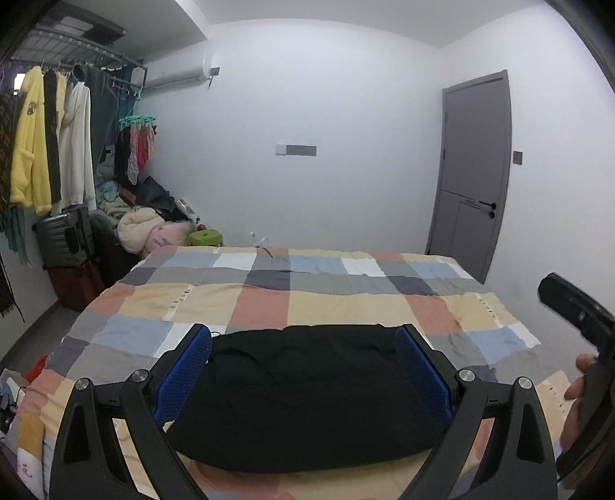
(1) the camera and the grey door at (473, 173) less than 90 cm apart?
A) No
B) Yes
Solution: A)
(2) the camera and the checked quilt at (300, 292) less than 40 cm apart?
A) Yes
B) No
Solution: B)
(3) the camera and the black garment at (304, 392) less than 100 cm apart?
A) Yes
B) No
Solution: A)
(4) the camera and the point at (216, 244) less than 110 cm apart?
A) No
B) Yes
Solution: A)
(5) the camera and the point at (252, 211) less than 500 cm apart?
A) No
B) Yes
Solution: B)
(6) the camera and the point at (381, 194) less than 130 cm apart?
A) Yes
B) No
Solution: B)
